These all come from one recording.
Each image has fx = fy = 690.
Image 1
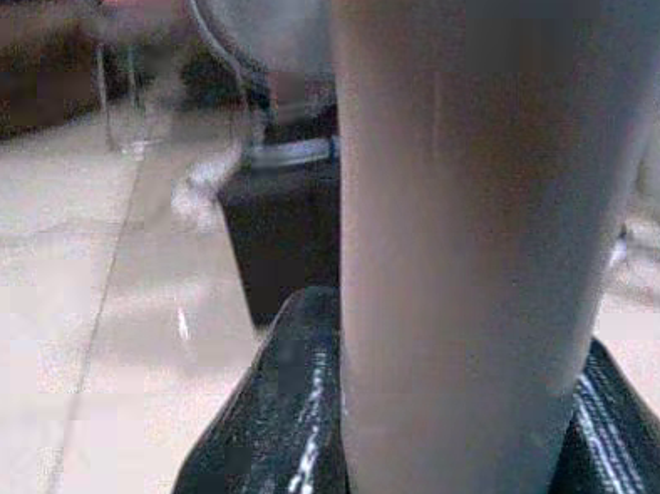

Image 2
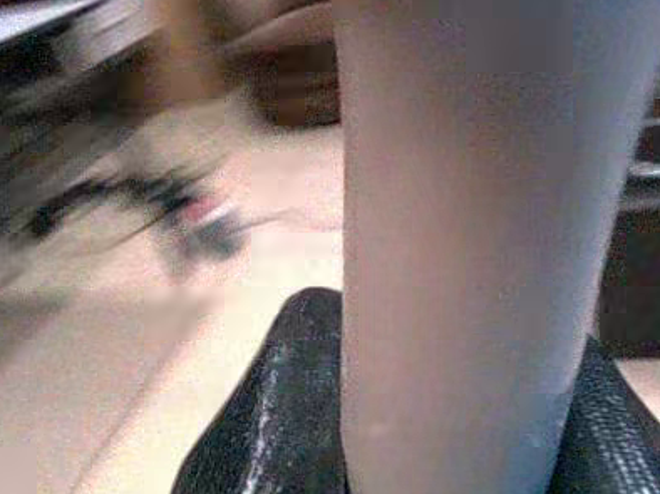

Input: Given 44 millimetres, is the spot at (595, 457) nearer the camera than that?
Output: no
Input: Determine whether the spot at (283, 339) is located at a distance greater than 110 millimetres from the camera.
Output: no
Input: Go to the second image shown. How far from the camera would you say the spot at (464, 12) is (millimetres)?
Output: 50 millimetres
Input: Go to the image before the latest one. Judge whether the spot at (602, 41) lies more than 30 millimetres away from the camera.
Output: yes
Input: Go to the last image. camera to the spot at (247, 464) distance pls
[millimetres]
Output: 58 millimetres
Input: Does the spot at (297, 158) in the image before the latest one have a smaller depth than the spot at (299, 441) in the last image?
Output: no
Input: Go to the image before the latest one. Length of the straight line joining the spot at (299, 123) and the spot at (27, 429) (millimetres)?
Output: 674 millimetres
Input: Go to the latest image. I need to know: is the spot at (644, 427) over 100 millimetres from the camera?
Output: no
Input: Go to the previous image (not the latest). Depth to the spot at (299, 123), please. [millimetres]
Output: 1223 millimetres
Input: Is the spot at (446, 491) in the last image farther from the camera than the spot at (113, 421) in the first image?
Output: no
